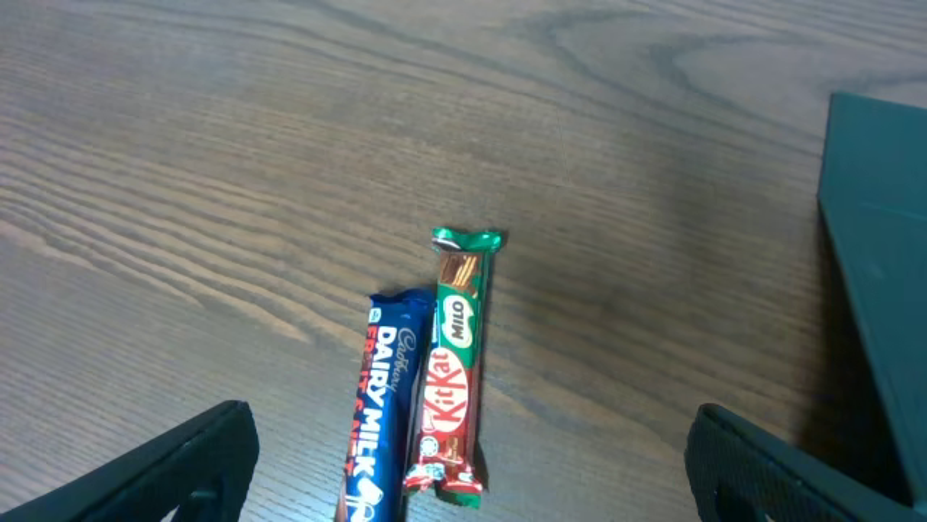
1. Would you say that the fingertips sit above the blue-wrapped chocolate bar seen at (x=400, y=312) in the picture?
No.
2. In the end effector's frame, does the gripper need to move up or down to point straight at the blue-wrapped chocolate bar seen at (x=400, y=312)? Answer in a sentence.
In the end effector's frame, the vertical direction toward the blue-wrapped chocolate bar seen at (x=400, y=312) is down.
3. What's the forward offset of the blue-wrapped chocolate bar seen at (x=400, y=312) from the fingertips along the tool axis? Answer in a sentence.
The fingertips would come level with the blue-wrapped chocolate bar after a forward move of 5.6 in.
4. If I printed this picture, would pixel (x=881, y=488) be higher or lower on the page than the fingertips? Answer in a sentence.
In the picture, pixel (x=881, y=488) appears lower than the fingertips.
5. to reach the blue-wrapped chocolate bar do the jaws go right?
No.
